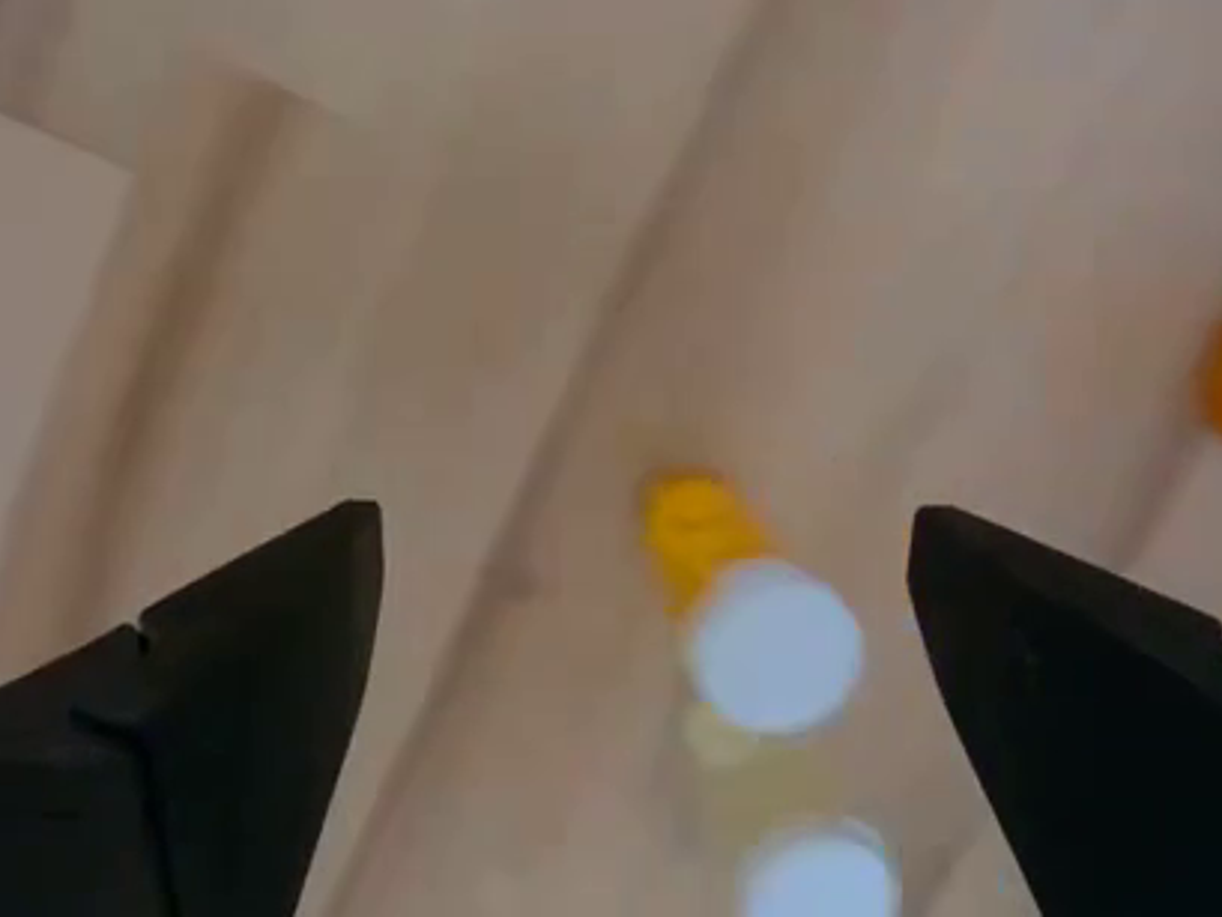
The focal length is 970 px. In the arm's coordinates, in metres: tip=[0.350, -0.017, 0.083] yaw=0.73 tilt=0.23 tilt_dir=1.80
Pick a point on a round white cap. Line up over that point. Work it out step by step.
Round white cap: at (778, 643)
Going straight down, the gripper lands at: (577, 415)
Offset right in the picture ≈ 0.024 m
Offset up in the picture ≈ -0.026 m
Picture right, in the arm's axes = (cos(yaw), sin(yaw)) = (cos(0.73), sin(0.73)) = (0.745, 0.667)
Picture up, in the arm's axes = (-sin(yaw), cos(yaw)) = (-0.667, 0.745)
Move = offset right × picture right + offset up × picture up = 0.024 × (0.745, 0.667) + (-0.026) × (-0.667, 0.745) = (0.035, -0.003) m
New position = tip + move = (0.350, -0.017) + (0.035, -0.003) = (0.385, -0.020) m
Length of the move = √(0.035² + (-0.003)²) = 0.035 m
Lined up before moving (within 0.02 m)? 0.035 ≥ 0.02, so no
